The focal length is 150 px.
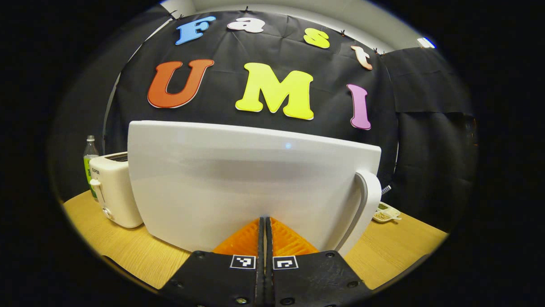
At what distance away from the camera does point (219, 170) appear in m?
0.129

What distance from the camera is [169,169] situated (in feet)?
0.399

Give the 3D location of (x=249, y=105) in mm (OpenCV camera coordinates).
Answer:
(-87, -211, 525)

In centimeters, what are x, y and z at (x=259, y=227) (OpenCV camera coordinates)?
(-1.2, 7.7, 11.4)

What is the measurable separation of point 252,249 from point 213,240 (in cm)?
10.0

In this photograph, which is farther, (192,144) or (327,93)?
(327,93)

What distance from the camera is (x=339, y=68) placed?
23.94 inches

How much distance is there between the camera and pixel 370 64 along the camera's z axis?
0.654 meters

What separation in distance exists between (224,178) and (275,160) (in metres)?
0.053

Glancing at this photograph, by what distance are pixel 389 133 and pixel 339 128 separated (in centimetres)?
38.4

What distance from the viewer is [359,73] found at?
24.92 inches

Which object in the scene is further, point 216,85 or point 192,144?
point 216,85

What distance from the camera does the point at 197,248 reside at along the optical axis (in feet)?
0.471

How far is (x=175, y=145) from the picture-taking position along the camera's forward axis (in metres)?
0.118

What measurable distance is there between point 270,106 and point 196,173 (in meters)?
0.483

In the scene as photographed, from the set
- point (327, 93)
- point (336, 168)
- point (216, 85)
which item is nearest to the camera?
point (336, 168)

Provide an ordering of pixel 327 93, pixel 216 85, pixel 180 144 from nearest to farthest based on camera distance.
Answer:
pixel 180 144 → pixel 216 85 → pixel 327 93

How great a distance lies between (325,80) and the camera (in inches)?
23.31

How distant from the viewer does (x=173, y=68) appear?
41.9cm

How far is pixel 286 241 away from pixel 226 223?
8.0 centimetres

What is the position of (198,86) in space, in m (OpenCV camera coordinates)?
(-0.297, -0.309, 0.469)

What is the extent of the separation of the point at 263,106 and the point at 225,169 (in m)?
0.467

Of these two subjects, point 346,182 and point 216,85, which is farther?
point 216,85
